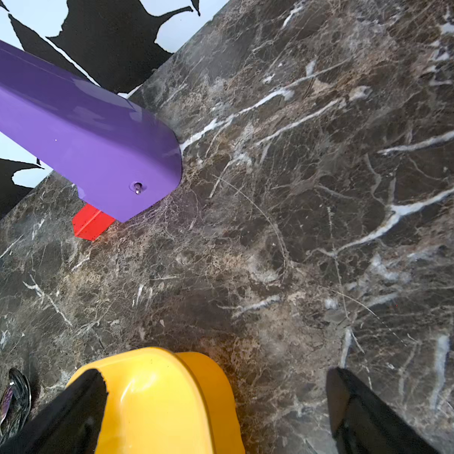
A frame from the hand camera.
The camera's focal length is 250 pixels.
Question: From the wrist camera's view, on which side of the gripper, left or right, could another object sit without sharing the small red block at (92, 221)'s side?
Answer: right

Question: Reading the photo right to left like a line of Arabic text, do you come to the purple wedge stand at (86, 131) after or before the photo's centre?
Answer: after

Question: Is the small red block at (92, 221)'s pixel x-coordinate less than half the image width?
Answer: yes

